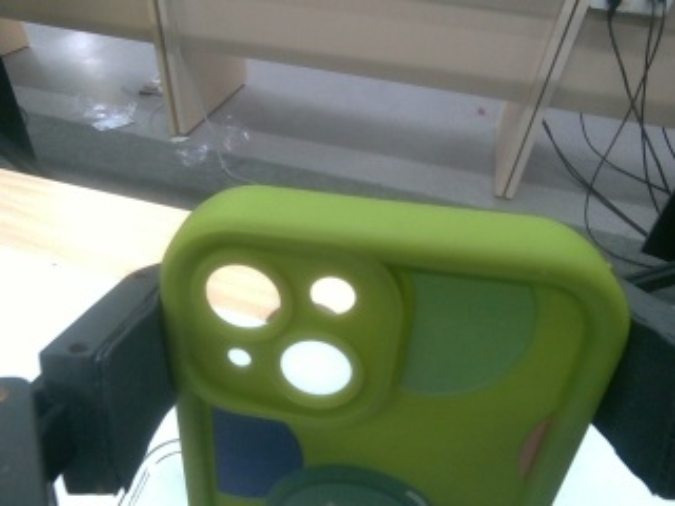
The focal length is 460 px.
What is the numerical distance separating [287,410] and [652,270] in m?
1.258

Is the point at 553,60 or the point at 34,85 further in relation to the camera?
the point at 34,85

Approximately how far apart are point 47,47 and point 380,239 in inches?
112.56

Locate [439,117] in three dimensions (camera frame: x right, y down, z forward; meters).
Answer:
(0.453, -0.604, 2.048)

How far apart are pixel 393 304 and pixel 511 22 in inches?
56.42

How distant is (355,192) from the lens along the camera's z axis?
1.537 meters

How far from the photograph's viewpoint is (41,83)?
77.30 inches

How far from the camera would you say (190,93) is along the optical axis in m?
1.686

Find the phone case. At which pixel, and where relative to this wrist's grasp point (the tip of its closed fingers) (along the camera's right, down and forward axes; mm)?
(406,357), offset (6, 9, -33)

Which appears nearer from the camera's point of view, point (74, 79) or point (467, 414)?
point (467, 414)

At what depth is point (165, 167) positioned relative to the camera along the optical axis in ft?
5.083

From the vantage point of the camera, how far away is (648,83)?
124.9 cm

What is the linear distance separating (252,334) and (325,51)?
150.4cm

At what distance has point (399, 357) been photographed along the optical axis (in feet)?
0.258

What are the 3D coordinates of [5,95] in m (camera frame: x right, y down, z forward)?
(-0.873, -0.413, 1.169)

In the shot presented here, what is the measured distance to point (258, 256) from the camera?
7.4 centimetres

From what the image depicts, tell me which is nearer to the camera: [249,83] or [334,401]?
[334,401]

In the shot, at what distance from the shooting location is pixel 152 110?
1848 millimetres
